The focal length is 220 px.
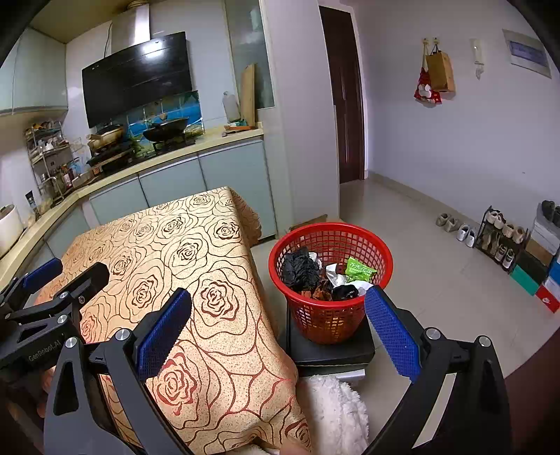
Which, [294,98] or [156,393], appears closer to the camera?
[156,393]

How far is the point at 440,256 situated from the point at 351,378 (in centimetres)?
118.6

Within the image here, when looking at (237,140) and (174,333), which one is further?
(237,140)

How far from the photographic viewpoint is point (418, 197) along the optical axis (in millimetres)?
1763

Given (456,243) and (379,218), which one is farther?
(379,218)

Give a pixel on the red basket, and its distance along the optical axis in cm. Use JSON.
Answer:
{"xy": [331, 315], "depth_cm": 29.2}

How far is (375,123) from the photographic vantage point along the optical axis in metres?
1.945

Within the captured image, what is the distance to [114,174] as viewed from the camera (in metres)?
0.913

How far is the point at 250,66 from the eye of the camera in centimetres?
97.1

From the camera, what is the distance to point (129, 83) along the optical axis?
38.16 inches

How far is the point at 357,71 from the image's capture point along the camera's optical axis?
5.566ft

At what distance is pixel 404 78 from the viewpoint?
4.360 ft

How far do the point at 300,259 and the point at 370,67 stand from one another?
2.310 metres

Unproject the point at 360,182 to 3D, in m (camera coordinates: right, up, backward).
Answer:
(0.929, 0.541, -2.278)

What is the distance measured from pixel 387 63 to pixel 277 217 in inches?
72.54

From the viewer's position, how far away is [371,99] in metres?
1.831

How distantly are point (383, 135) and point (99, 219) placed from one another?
253.6 cm

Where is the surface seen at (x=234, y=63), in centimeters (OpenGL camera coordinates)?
(-32.9, 125.4, -124.7)
